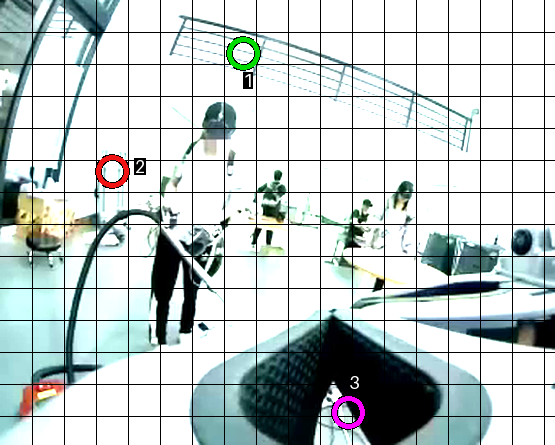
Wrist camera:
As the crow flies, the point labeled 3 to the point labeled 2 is 3.94 m.
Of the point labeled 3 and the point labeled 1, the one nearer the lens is the point labeled 3.
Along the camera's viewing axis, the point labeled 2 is 3.38 m out.
